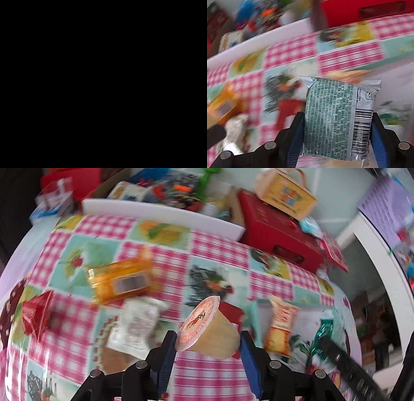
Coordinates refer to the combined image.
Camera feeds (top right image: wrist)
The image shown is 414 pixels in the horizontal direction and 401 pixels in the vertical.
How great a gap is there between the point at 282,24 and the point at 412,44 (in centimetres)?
35.0

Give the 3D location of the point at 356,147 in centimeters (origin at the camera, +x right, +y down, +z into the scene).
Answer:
(3.1, 4.6, 10.4)

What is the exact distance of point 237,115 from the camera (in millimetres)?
306

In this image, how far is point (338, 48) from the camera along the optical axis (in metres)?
0.300

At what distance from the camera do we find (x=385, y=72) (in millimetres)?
245

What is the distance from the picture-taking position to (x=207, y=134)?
13.8 cm

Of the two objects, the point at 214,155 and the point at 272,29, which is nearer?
the point at 214,155

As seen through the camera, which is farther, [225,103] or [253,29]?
[253,29]

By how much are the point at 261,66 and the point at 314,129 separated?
27.6 centimetres

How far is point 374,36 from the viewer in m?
0.283

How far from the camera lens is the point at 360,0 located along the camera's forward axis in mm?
356

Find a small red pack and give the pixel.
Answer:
(289, 115)

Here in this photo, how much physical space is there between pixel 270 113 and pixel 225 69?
22.3cm

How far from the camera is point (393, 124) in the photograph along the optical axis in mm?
175

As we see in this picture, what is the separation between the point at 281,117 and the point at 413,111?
20.4cm

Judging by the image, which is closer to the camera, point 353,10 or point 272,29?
point 353,10

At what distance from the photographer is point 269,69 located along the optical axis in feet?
1.107

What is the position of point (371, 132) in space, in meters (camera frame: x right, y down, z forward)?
(0.042, 0.035, 0.102)
